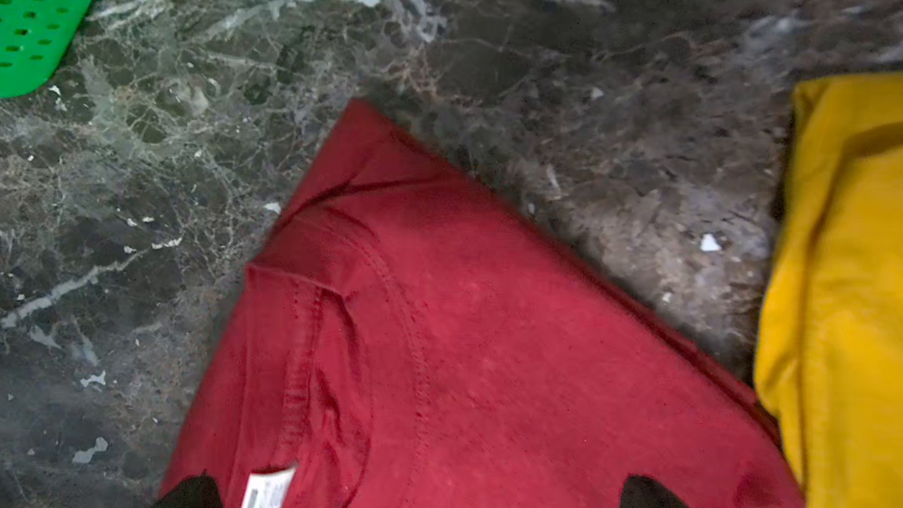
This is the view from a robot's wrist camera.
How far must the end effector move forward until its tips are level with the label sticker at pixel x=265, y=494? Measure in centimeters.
Roughly 5.0 centimeters ahead of the tips.
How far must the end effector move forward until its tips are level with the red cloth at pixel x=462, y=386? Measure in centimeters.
Roughly 6.5 centimeters ahead of the tips.
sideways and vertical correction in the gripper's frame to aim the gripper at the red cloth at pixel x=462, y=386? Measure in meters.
Move the gripper 0.019 meters right and 0.031 meters down.
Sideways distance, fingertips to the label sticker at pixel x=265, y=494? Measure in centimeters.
6.3 centimeters left or so.
